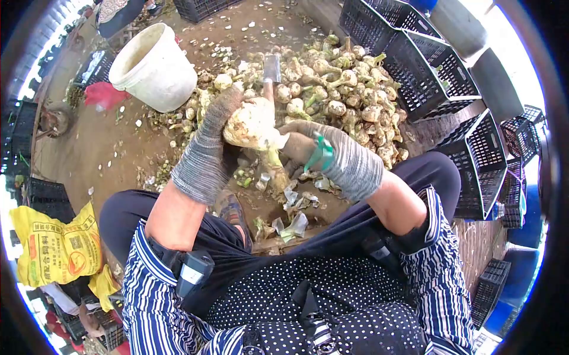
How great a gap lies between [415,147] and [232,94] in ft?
2.210

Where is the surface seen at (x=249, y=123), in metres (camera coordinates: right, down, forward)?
(-0.023, -0.050, 0.165)

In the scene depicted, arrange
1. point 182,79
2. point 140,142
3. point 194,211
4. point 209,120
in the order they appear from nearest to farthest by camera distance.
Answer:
1. point 209,120
2. point 194,211
3. point 182,79
4. point 140,142

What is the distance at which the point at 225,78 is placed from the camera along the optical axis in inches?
21.00

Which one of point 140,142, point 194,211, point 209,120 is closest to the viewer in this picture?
point 209,120

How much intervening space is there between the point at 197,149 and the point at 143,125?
78.5cm

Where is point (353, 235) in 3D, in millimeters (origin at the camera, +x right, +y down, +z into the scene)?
(130, 97, 273)

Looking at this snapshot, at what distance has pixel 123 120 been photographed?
685mm

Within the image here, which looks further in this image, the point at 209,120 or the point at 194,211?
the point at 194,211

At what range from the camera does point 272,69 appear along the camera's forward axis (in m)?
0.503

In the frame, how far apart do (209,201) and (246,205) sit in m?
0.425

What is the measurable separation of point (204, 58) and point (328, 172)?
886 mm

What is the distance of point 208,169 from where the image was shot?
186mm

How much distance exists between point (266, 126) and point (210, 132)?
0.058m

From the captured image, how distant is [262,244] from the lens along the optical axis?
0.589 m

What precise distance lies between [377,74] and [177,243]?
712mm

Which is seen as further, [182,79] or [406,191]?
[182,79]

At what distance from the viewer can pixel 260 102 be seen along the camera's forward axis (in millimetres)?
171

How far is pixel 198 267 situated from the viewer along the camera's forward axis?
0.177 metres

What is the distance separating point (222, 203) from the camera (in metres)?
0.599

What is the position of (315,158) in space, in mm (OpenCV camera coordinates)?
(39, -18, 172)

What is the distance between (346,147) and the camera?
180 mm
